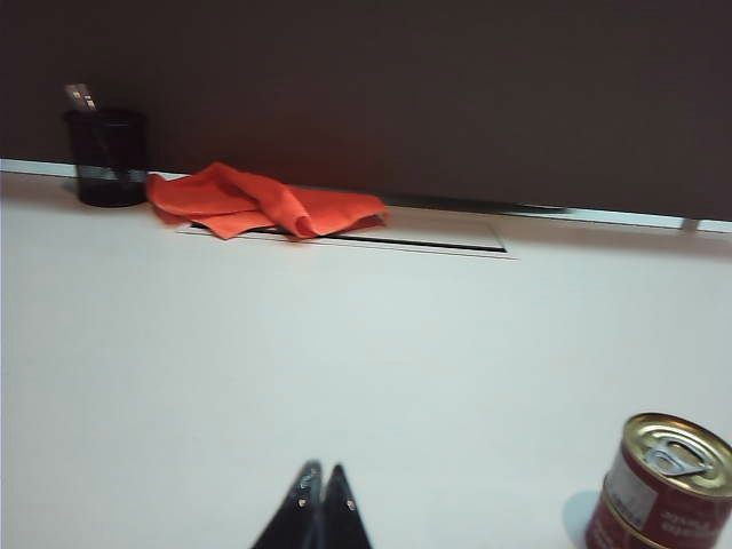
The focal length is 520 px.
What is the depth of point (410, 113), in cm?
67.2
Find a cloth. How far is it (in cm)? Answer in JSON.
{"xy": [232, 200], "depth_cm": 65.5}
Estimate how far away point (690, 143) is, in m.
0.703
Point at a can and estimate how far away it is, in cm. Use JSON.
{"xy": [669, 477], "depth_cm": 23.4}
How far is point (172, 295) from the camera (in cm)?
46.5
